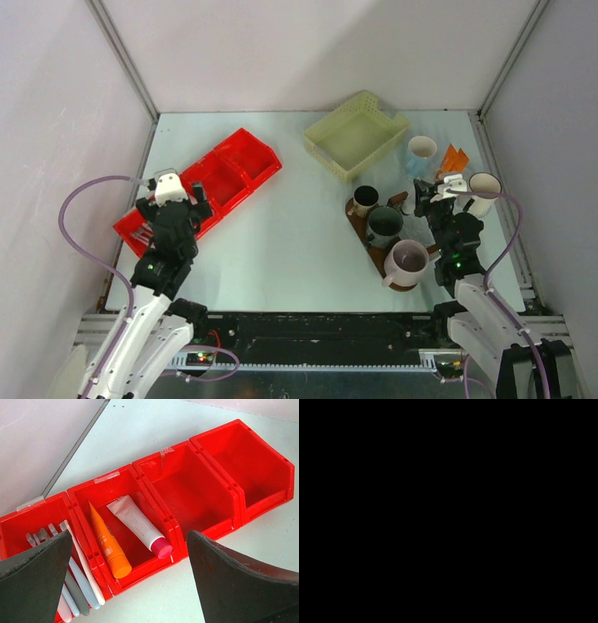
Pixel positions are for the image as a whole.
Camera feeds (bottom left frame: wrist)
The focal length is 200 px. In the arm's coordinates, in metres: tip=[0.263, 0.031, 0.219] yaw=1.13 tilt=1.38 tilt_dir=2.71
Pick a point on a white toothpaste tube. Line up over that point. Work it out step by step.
White toothpaste tube: at (137, 524)
Going straight down, the gripper lands at: (134, 580)
Offset right in the image ≈ 0.007 m
Offset up in the image ≈ 0.086 m
Image right, in the arm's axes = (cos(yaw), sin(yaw)) = (cos(1.13), sin(1.13)) = (0.427, 0.904)
Image up, in the arm's axes = (-sin(yaw), cos(yaw)) = (-0.904, 0.427)
Move = offset right × image right + offset up × image up = 0.007 × (0.427, 0.904) + 0.086 × (-0.904, 0.427) = (-0.075, 0.043) m
Goal = tip + move = (0.263, 0.031) + (-0.075, 0.043) = (0.188, 0.074) m
Distance to move = √((-0.075)² + 0.043²) = 0.086 m
Lined up already (within 0.02 m)? 0.086 ≥ 0.02, so no
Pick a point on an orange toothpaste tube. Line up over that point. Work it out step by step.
Orange toothpaste tube: at (108, 546)
Going straight down, the gripper lands at: (134, 580)
Offset right in the image ≈ -0.036 m
Offset up in the image ≈ 0.044 m
Image right, in the arm's axes = (cos(yaw), sin(yaw)) = (cos(1.13), sin(1.13)) = (0.427, 0.904)
Image up, in the arm's axes = (-sin(yaw), cos(yaw)) = (-0.904, 0.427)
Move = offset right × image right + offset up × image up = -0.036 × (0.427, 0.904) + 0.044 × (-0.904, 0.427) = (-0.055, -0.014) m
Goal = tip + move = (0.263, 0.031) + (-0.055, -0.014) = (0.208, 0.017) m
Distance to move = √((-0.055)² + (-0.014)²) = 0.057 m
Lined up already (within 0.02 m)? 0.057 ≥ 0.02, so no
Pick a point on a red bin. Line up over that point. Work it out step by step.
Red bin: at (216, 478)
Going straight down, the gripper lands at: (134, 580)
Offset right in the image ≈ 0.140 m
Offset up in the image ≈ 0.155 m
Image right, in the arm's axes = (cos(yaw), sin(yaw)) = (cos(1.13), sin(1.13)) = (0.427, 0.904)
Image up, in the arm's axes = (-sin(yaw), cos(yaw)) = (-0.904, 0.427)
Move = offset right × image right + offset up × image up = 0.140 × (0.427, 0.904) + 0.155 × (-0.904, 0.427) = (-0.080, 0.193) m
Goal = tip + move = (0.263, 0.031) + (-0.080, 0.193) = (0.183, 0.224) m
Distance to move = √((-0.080)² + 0.193²) = 0.209 m
Lined up already (within 0.02 m)? 0.209 ≥ 0.02, so no
